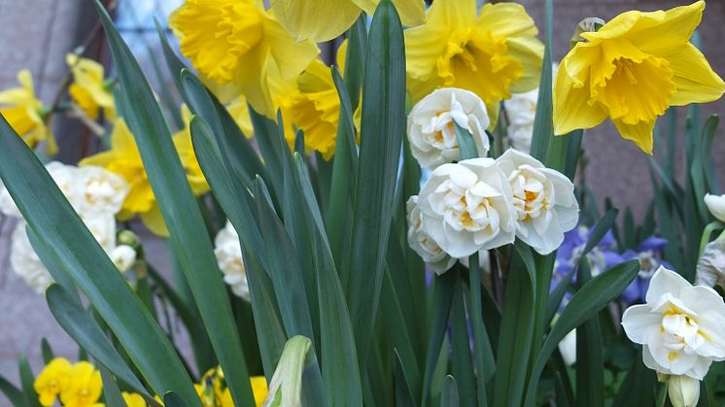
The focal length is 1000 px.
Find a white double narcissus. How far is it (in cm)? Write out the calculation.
Pixel: (539, 201)
Opposite edges: (515, 150), (560, 245)
Size in pixels = √((560 − 515)² + (245 − 150)²) = 105 px
Physical size ≈ 4.5 cm
Distance from the camera = focal length × physical size ÷ size in pixels = 1000 × 4.5 ÷ 105 = 42.9 cm
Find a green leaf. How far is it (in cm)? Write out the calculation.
Pixel: (248, 241)
Opposite edges: (201, 118), (271, 373)
Size in pixels = √((271 − 201)² + (373 − 118)²) = 264 px
Physical size ≈ 11.3 cm
Distance from the camera = focal length × physical size ÷ size in pixels = 1000 × 11.3 ÷ 264 = 42.8 cm
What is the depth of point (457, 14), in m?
0.489
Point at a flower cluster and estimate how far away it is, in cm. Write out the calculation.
Pixel: (479, 187)
Opposite edges: (409, 125), (551, 252)
Size in pixels = √((551 − 409)² + (252 − 125)²) = 191 px
Physical size ≈ 8.1 cm
Distance from the camera = focal length × physical size ÷ size in pixels = 1000 × 8.1 ÷ 191 = 42.4 cm
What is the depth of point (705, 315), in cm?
42.7
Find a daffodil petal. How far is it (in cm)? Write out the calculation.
Pixel: (573, 105)
Opposite edges: (559, 68), (583, 127)
Size in pixels = √((583 − 559)² + (127 − 68)²) = 64 px
Physical size ≈ 2.7 cm
Distance from the camera = focal length × physical size ÷ size in pixels = 1000 × 2.7 ÷ 64 = 42.2 cm
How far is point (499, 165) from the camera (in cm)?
43.0
